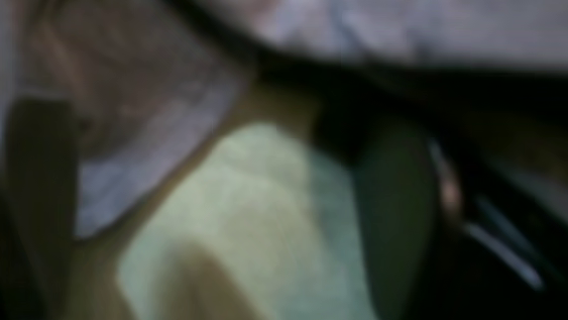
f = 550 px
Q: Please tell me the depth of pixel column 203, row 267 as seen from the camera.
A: approximately 126 millimeters
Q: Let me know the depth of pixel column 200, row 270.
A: approximately 126 millimeters
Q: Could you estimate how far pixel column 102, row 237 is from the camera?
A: approximately 119 millimeters
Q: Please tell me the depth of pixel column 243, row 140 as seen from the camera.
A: approximately 117 millimeters
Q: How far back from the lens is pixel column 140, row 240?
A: approximately 122 millimeters
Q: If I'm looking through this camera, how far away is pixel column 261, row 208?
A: approximately 125 millimeters
